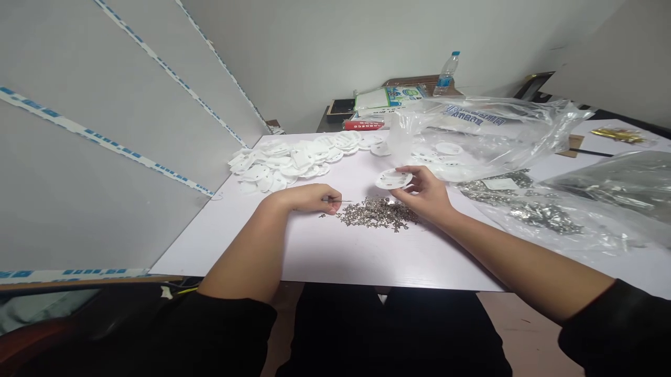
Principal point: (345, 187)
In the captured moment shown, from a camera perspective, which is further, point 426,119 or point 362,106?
point 362,106

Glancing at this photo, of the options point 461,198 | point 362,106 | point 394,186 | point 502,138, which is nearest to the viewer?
point 394,186

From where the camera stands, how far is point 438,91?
0.898 metres

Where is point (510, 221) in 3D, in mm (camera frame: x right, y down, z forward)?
(310, 85, 310)

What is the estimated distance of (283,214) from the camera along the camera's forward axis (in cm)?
26.2

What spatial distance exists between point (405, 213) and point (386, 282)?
161 millimetres

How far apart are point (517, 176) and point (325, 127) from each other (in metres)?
0.834

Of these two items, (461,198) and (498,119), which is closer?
(461,198)

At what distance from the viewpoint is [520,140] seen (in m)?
0.373

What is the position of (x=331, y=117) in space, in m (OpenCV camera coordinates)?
(-0.076, -0.530, 0.931)

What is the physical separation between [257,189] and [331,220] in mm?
230

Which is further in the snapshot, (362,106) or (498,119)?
(362,106)

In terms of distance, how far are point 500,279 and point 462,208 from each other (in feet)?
0.526

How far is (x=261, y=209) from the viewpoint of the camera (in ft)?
0.847

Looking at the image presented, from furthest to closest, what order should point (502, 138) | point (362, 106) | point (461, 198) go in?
point (362, 106)
point (502, 138)
point (461, 198)

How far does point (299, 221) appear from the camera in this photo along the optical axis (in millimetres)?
347

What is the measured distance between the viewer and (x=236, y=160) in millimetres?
467

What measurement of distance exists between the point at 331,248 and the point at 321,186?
5.93 inches

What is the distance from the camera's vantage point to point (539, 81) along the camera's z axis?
0.922m

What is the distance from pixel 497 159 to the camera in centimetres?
39.9

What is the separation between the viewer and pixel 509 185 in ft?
1.216

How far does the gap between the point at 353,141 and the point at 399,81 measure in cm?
94.6

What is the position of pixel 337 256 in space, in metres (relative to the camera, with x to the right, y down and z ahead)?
(-0.012, 0.158, 0.286)
